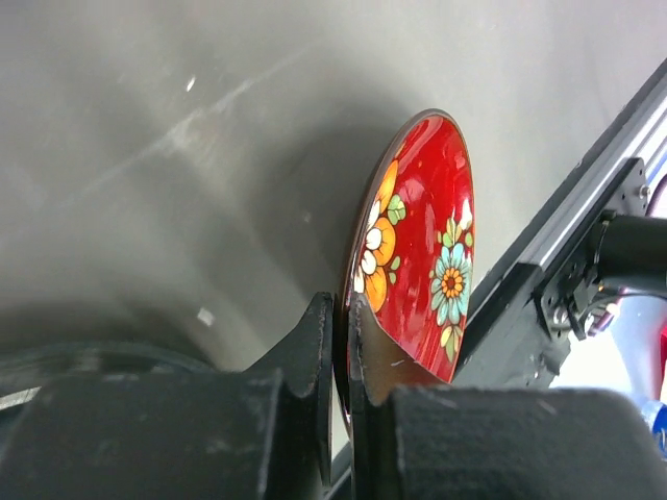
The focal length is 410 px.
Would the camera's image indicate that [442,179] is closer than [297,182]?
No

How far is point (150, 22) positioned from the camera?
0.135 meters

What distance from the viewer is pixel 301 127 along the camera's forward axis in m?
0.176

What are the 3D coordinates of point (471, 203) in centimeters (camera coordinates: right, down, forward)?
(7.2, -2.6, 22.1)

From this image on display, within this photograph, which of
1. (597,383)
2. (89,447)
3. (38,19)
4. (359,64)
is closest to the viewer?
(89,447)

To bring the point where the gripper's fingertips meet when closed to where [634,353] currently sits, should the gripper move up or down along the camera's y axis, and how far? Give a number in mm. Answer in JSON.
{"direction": "down", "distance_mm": 108}

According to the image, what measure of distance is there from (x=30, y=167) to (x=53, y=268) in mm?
32

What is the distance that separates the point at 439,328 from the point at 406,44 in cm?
15.0

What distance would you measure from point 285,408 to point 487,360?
0.942 ft

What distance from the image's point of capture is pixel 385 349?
0.302 feet

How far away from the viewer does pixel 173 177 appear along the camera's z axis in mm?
149

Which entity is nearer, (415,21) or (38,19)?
(38,19)

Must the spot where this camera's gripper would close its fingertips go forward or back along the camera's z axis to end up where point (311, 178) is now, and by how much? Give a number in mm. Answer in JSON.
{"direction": "forward", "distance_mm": 35}

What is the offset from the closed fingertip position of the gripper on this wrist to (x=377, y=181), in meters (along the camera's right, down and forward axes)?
(0.012, -0.041, -0.017)

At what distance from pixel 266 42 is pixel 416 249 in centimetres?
11.7

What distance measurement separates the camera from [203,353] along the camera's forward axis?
6.57 inches

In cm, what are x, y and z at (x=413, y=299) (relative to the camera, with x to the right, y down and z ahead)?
(3.9, 2.5, 21.2)

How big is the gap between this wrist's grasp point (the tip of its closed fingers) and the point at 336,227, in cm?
5.6

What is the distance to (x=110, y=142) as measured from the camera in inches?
5.31

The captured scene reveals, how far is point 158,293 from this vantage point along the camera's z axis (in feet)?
0.501

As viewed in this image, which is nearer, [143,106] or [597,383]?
[143,106]

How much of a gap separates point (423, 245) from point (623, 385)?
448mm

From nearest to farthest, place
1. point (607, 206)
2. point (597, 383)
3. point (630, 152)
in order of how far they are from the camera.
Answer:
1. point (607, 206)
2. point (630, 152)
3. point (597, 383)

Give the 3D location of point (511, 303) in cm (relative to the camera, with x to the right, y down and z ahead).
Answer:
(12.8, 3.9, 30.2)

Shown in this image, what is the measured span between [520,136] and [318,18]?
0.171m

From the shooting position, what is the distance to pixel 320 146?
0.603ft

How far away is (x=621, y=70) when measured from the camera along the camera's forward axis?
35.3cm
